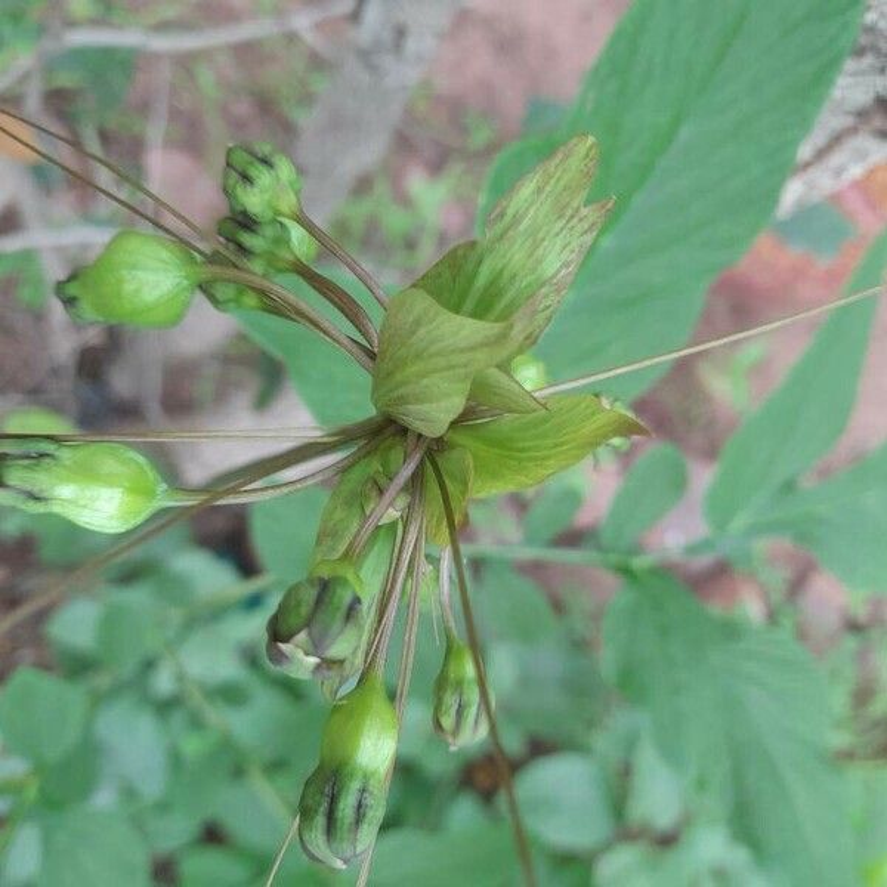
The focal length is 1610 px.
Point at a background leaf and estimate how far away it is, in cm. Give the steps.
Location: (645, 497)
Opposite edges: (606, 549), (679, 450)
Size in pixels = sqrt((679 - 606)^2 + (549 - 450)^2) = 123 px
Real size: about 2.7 cm
Depth = focal length * real size / size in pixels = 1610 * 2.7 / 123 = 35.3 cm
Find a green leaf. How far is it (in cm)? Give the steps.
Location: (736, 723)
Opposite edges: (633, 587), (852, 880)
Size in pixels = sqrt((852 - 633)^2 + (880 - 587)^2) = 366 px
Real size: about 7.6 cm
Depth = focal length * real size / size in pixels = 1610 * 7.6 / 366 = 33.4 cm
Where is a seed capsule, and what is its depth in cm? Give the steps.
Location: (349, 776)
Opposite edges: (327, 865), (376, 676)
Size in pixels = sqrt((376 - 327)^2 + (865 - 676)^2) = 195 px
Real size: about 2.5 cm
Depth = focal length * real size / size in pixels = 1610 * 2.5 / 195 = 20.6 cm
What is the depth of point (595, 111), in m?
0.260
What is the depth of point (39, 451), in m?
0.203
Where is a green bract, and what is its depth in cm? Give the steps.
Location: (488, 299)
Opposite edges: (399, 420), (595, 142)
Size in pixels = sqrt((595 - 399)^2 + (420 - 142)^2) = 340 px
Real size: about 4.2 cm
Depth = focal length * real size / size in pixels = 1610 * 4.2 / 340 = 19.9 cm
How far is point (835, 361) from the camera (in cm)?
32.8
